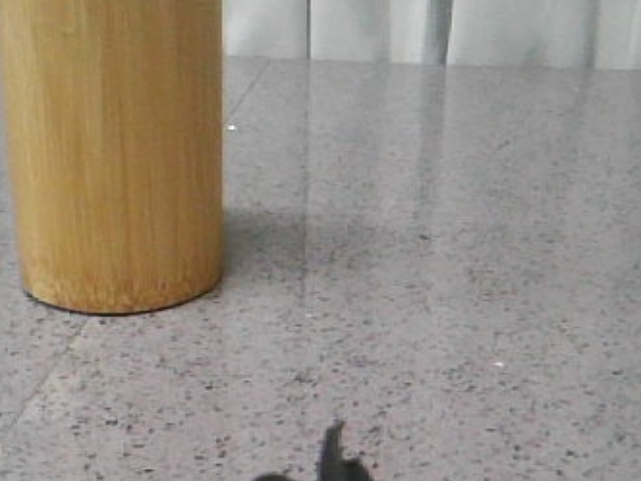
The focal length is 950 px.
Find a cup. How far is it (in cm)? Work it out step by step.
Position in the image: (105, 6)
Edges: (4, 117), (219, 117)
Apparent size = 219 - 4 = 215 px
Physical size: about 7.5 cm
Depth = focal length * physical size / apparent size = 950 * 7.5 / 215 = 33.1 cm
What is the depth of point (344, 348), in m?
0.332
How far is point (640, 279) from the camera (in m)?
0.385
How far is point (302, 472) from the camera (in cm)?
26.7
